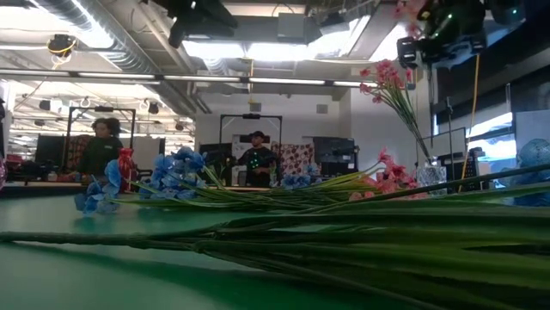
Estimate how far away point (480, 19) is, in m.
0.483
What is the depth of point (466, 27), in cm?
49.0
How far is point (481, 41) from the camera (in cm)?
59.3
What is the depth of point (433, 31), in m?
0.603
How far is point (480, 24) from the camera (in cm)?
48.3
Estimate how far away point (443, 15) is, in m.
0.585
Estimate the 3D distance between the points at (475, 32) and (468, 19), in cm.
2.6
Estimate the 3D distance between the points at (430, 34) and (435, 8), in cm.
5.2
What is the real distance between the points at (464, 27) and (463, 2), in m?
0.054
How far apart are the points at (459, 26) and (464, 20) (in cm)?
1.3
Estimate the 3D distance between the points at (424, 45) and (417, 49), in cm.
2.2
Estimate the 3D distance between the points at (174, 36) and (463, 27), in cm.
50.8
